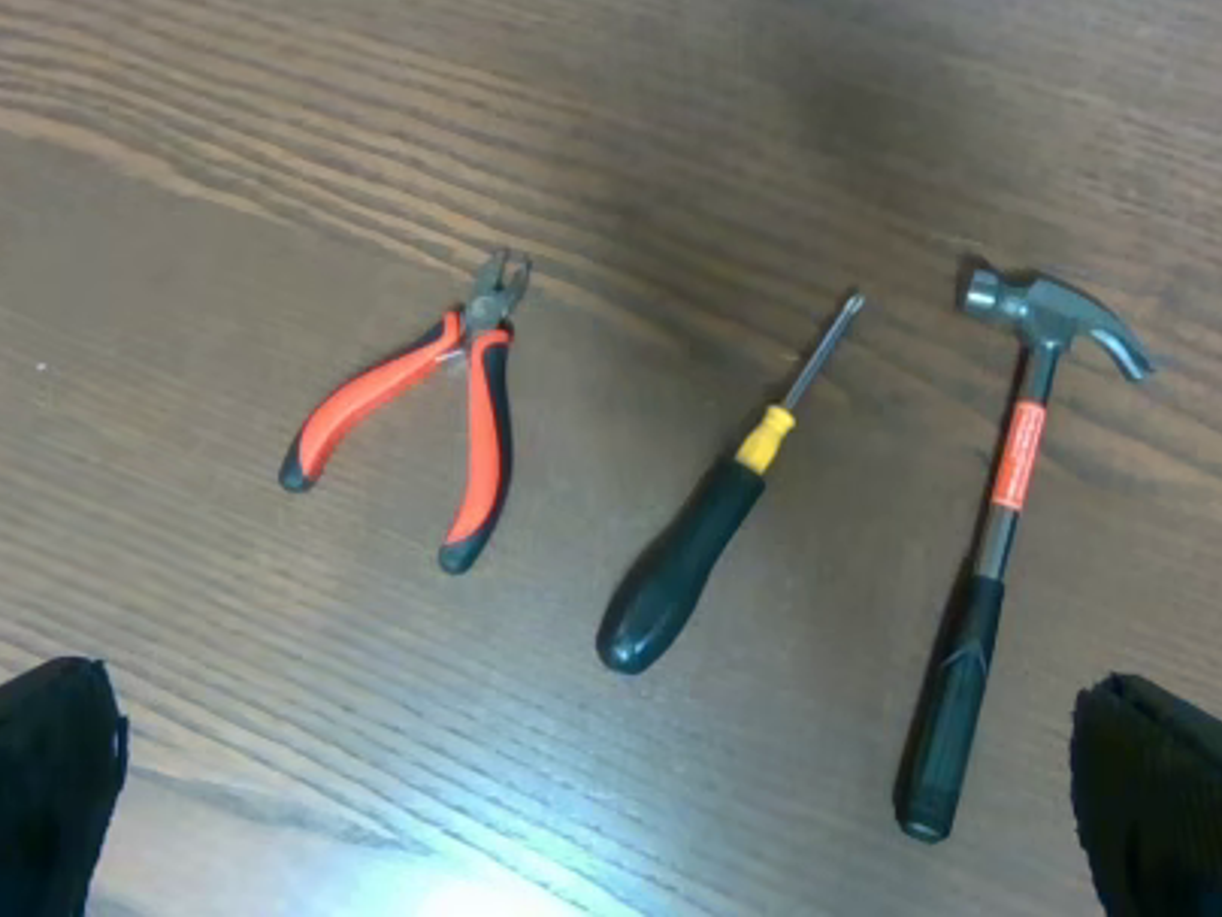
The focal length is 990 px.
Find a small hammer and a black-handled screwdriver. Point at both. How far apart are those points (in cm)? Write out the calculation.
Small hammer: at (1048, 310), depth ≈ 33.2 cm
Black-handled screwdriver: at (657, 597), depth ≈ 31.3 cm
Gap in the image plane ≈ 16.2 cm
Depth gap = 33.2 - 31.3 = 1.9 cm
Total distance = sqrt(gap in the image plane^2 + depth gap^2) = sqrt(16.2^2 + 1.9^2) = 16.3 cm
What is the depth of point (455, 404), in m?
0.34
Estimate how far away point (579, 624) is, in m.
0.32
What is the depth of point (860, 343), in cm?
34.2
